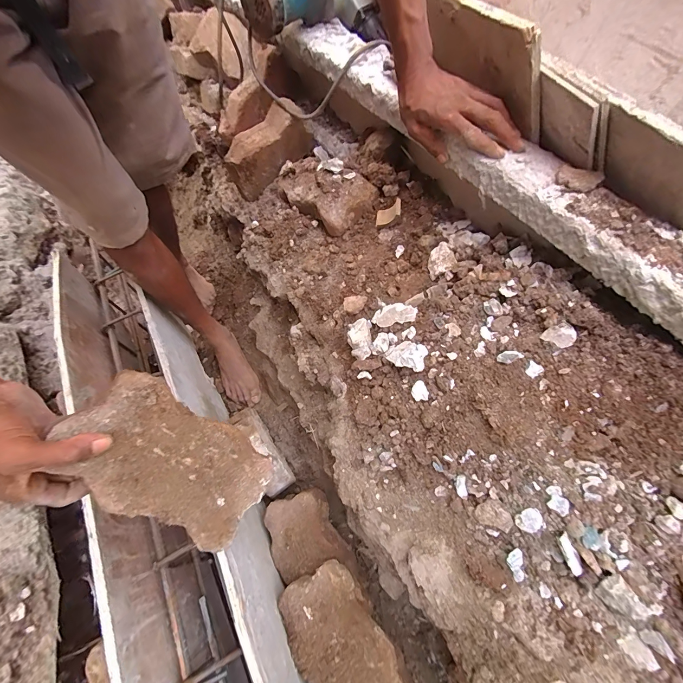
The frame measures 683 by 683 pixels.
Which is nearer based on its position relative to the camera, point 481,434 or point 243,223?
point 481,434

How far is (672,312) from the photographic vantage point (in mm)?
305

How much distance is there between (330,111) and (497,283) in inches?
24.33

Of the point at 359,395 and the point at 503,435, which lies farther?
the point at 359,395

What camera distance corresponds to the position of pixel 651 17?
0.471m

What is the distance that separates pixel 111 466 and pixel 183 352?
1.420 feet

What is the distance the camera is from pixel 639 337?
0.338 m

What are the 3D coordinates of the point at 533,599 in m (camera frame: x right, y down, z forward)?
(0.210, 0.281, 0.342)

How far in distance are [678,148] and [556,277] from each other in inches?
6.04

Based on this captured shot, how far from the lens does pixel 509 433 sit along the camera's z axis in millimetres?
375

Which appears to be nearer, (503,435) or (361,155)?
(503,435)

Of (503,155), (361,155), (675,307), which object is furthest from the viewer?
(361,155)

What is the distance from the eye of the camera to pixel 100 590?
388 millimetres

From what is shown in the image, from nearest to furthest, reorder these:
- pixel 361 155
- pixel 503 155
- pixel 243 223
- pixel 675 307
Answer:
pixel 675 307 < pixel 503 155 < pixel 361 155 < pixel 243 223

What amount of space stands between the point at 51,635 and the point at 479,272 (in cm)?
77.5

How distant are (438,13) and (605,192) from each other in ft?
1.135

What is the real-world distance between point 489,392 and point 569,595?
221 millimetres

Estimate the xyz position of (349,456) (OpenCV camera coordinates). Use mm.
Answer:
(13, 185, 504)

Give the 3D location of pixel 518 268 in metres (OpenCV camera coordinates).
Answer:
(0.244, -0.101, 0.432)

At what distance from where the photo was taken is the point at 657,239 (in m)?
0.315

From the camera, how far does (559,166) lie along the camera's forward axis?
378 mm

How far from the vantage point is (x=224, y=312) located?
94.1cm

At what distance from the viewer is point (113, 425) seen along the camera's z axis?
0.942ft
